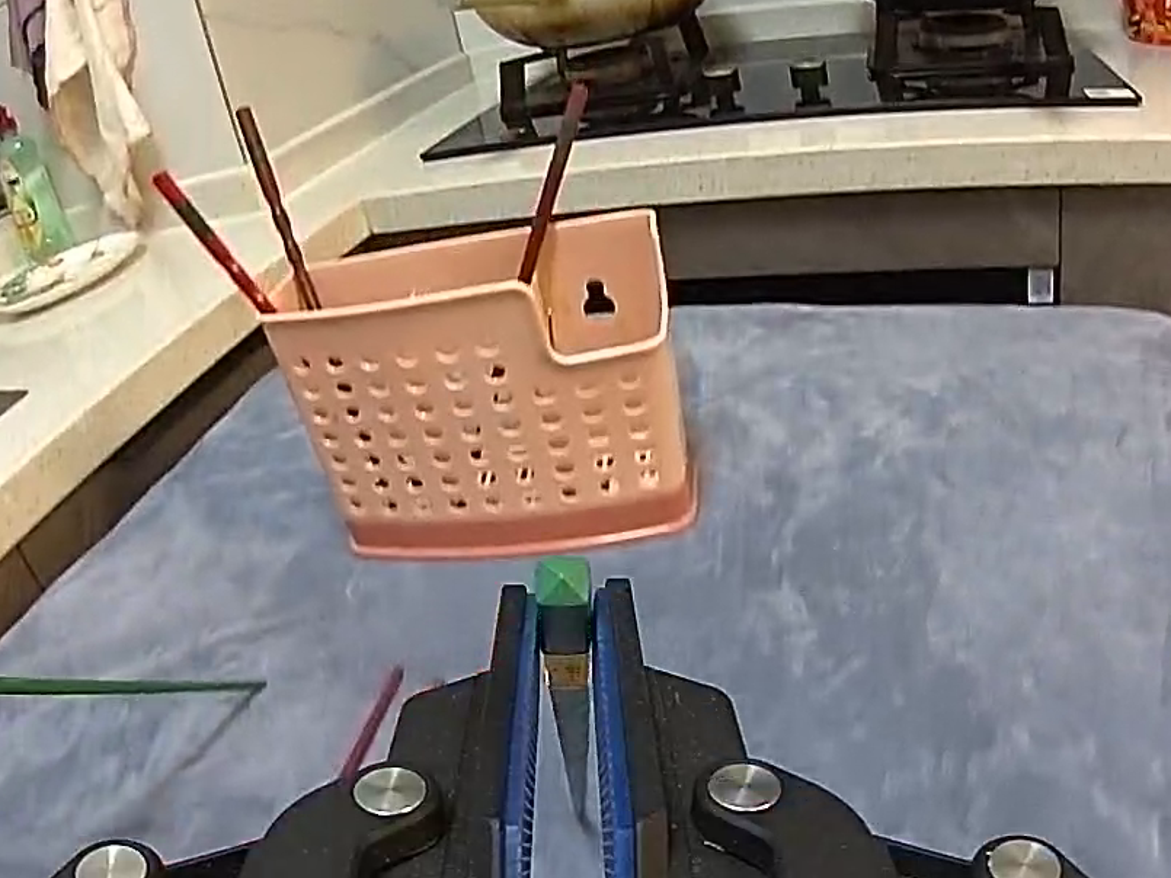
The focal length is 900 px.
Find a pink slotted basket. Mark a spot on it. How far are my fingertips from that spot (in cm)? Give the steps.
Where the fingertips would meet: pixel (578, 640), depth ≈ 12.9 cm
Pink slotted basket: pixel (479, 416), depth ≈ 40.9 cm
Ahead = object depth - fingertip depth = 40.9 - 12.9 = 28.0 cm
Right of the fingertips ≈ -4.3 cm
Down from the fingertips ≈ -2.6 cm
Straight-line distance = √(ahead² + right² + down²) = √(28.0² + (-4.3)² + (-2.6)²) = 28.4 cm
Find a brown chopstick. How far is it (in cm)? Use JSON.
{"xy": [253, 140], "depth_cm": 43.5}
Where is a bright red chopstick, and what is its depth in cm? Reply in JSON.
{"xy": [188, 212], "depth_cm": 38.2}
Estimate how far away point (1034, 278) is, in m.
0.730
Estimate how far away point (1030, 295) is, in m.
0.743
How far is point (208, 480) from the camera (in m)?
0.569
